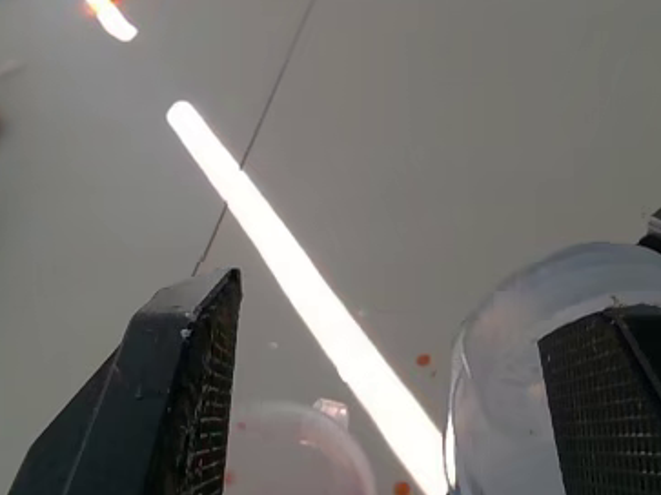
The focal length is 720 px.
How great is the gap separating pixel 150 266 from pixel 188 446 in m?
0.371

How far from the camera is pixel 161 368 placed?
7.0 centimetres

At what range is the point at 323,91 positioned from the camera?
52.4 cm

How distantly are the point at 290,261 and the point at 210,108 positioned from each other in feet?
0.605

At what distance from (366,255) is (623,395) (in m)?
0.322

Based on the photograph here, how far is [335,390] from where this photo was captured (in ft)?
1.121

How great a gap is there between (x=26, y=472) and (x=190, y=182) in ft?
1.398

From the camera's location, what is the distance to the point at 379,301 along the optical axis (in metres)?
0.374

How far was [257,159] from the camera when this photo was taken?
483 millimetres

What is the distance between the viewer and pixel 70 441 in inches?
2.54

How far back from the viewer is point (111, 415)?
66mm

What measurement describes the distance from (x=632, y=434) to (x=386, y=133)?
40.8 cm

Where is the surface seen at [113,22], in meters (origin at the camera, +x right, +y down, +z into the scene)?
(-0.208, -0.215, 0.681)

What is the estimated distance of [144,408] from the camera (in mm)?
66

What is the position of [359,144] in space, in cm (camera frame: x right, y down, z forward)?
(1.8, -6.7, 47.1)

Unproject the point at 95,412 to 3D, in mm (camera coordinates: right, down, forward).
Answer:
(-22, 15, 66)

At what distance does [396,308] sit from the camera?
0.369 metres

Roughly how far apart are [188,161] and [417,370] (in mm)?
240
